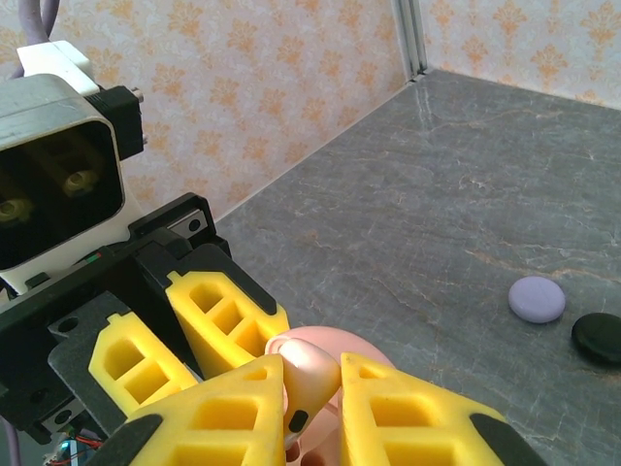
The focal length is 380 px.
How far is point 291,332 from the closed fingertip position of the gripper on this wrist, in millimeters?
18

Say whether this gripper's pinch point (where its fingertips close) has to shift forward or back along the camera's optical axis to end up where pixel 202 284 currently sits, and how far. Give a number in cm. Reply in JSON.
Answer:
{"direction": "forward", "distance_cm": 4.1}

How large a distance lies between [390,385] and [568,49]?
674mm

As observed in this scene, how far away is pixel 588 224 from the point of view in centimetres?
42.5

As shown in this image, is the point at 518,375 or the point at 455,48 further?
the point at 455,48

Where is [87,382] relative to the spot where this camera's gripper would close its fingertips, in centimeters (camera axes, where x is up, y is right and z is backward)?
(-0.8, -6.5, -1.3)

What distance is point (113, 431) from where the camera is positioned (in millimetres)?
100

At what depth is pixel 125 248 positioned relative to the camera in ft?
0.461

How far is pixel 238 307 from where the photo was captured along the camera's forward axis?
0.132m

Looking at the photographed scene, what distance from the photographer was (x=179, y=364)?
11.6 cm

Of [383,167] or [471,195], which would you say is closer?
[471,195]

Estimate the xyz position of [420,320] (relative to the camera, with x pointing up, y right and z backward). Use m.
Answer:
(-0.101, 0.117, -0.419)

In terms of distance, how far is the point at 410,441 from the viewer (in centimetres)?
5.7

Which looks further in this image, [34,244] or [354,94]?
[354,94]

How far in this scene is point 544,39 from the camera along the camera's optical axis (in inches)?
22.77

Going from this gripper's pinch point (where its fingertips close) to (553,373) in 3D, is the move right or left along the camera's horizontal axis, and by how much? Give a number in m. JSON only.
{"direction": "right", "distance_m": 0.216}

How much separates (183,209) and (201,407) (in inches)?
4.38

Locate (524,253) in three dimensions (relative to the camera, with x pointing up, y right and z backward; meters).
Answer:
(-0.027, 0.239, -0.428)

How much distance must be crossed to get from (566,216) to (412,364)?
25.4cm

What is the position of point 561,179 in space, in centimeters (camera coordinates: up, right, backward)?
(6.5, 31.5, -48.0)

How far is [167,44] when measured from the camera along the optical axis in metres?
0.579

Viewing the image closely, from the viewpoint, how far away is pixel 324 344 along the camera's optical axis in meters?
0.105

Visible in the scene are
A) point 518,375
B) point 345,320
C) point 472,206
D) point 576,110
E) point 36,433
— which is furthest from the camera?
point 576,110

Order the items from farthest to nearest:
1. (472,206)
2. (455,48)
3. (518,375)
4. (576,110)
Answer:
1. (455,48)
2. (576,110)
3. (472,206)
4. (518,375)

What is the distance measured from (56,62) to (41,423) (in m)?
0.133

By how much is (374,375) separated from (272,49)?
0.689 meters

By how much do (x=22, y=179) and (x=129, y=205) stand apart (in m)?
0.061
